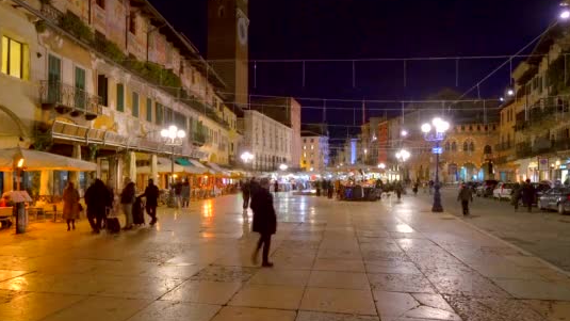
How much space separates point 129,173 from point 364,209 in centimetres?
1203

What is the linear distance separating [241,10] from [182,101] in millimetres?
34693

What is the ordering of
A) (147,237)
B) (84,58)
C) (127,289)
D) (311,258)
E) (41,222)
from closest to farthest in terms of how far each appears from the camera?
(127,289) < (311,258) < (147,237) < (41,222) < (84,58)

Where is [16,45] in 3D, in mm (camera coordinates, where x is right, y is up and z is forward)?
(-9572, 4101, 17135)

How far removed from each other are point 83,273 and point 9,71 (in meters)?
11.7

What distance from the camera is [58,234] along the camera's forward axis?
1355 centimetres

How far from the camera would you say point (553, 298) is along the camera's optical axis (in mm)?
6766

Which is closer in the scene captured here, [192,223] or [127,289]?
[127,289]

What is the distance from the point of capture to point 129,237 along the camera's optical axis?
42.0 ft

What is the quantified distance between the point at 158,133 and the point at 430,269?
24822mm

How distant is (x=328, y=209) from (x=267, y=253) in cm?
1542

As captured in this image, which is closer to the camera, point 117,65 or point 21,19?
point 21,19

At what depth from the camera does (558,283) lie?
7708mm

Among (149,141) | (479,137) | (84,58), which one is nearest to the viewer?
(84,58)

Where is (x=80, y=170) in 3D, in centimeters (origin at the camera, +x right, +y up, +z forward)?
(-706, -33, 1654)

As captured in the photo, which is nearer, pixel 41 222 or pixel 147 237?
pixel 147 237

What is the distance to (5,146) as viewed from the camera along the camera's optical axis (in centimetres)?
1562

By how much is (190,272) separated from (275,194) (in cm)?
3444

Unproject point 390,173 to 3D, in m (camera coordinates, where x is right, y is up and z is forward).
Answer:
(15.82, -1.92, 71.94)

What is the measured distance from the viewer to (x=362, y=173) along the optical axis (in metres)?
44.8

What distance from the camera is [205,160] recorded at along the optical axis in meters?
41.3

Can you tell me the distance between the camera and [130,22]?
90.7 feet

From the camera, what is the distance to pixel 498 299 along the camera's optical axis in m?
6.67
